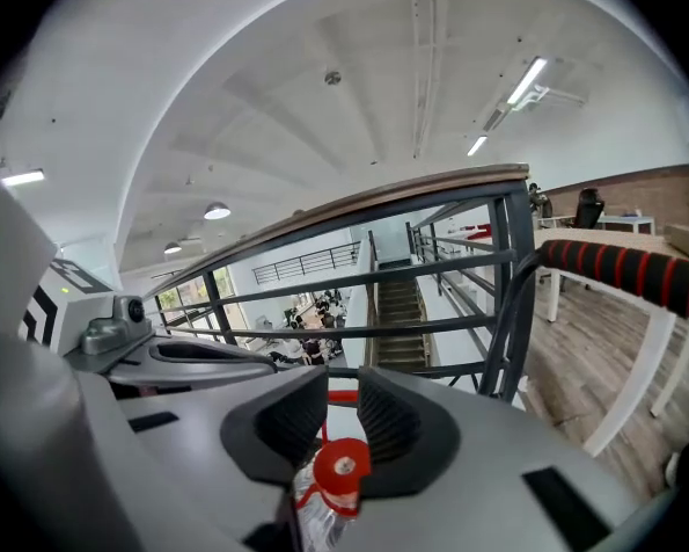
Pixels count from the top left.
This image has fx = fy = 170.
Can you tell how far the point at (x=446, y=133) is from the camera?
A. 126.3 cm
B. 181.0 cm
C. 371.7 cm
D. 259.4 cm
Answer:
C.
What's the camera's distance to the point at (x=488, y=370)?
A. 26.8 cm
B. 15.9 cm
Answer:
A.
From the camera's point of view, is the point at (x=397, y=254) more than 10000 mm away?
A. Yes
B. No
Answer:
B.
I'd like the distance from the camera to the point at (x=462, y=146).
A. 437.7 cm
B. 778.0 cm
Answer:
A.
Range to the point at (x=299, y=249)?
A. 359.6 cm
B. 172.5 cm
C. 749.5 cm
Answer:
C.
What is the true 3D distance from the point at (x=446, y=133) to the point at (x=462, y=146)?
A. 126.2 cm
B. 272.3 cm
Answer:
A.
